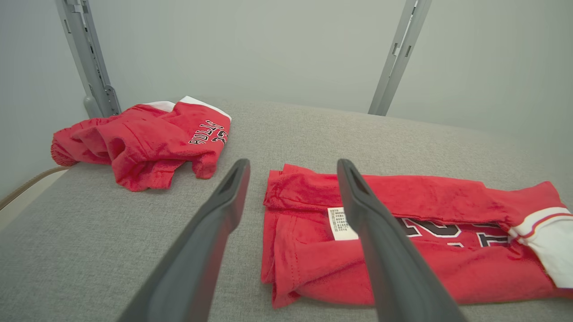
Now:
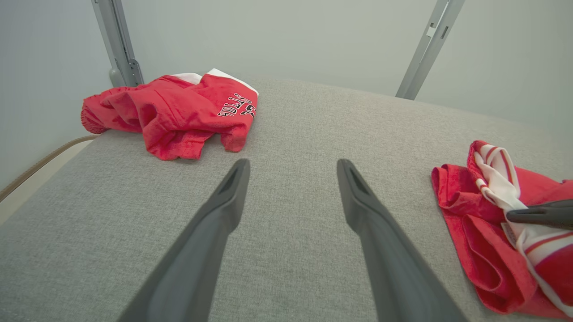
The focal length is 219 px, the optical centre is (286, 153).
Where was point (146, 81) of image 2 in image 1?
[121, 107]
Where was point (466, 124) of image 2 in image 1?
[429, 137]
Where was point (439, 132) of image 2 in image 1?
[404, 146]
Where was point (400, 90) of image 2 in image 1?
[372, 106]
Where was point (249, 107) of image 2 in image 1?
[220, 133]
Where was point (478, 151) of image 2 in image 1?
moved
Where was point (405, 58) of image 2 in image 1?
[374, 76]
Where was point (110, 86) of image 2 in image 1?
[84, 114]
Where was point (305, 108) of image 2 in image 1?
[276, 130]
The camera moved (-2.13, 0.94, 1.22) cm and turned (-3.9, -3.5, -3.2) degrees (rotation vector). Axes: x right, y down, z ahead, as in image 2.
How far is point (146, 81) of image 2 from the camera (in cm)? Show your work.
Same point in image 1: (121, 107)
Lens distortion: small
With the camera's turn undone = (121, 107) rotated by (3.9, 3.5, 3.2) degrees = (142, 85)
Disparity in x = 142 − 146 = -4 px, too small to triangulate
Depth by eye ≈ 84.6 cm
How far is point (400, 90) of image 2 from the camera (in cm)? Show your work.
Same point in image 1: (372, 106)
Lens distortion: small
With the camera's turn undone = (372, 106) rotated by (3.9, 3.5, 3.2) degrees = (393, 94)
Disparity in x = 393 − 400 = -7 px, too small to triangulate
Depth by eye ≈ 77.4 cm
